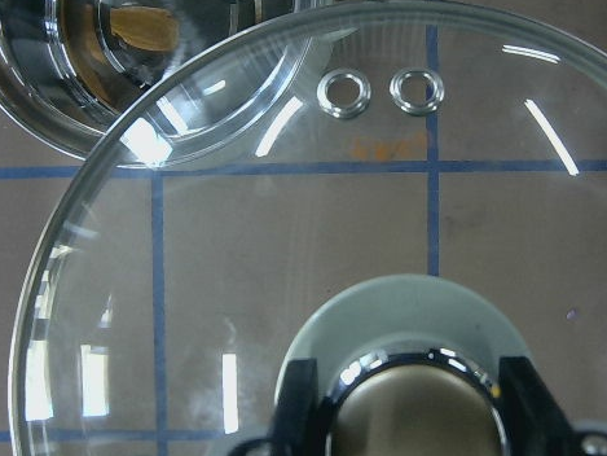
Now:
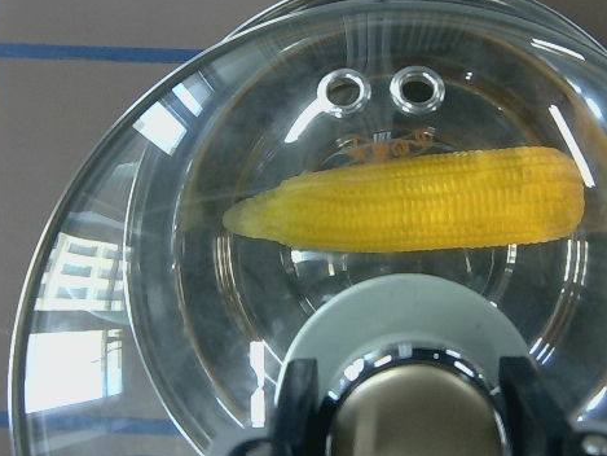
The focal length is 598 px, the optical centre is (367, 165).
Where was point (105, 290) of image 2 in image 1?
out of view
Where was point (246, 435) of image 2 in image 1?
on the gripper
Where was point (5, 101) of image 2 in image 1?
out of view
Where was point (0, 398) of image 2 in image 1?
out of view
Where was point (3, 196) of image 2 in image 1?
out of view
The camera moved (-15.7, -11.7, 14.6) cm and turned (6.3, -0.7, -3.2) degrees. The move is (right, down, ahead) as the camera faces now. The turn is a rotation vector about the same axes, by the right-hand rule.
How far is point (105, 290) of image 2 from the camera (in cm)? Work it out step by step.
In image 1: out of view, so can't triangulate
Depth ~ 20.7 cm
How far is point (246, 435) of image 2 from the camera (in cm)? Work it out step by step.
In image 1: it moves with the camera, so can't triangulate
Depth ~ 11.5 cm
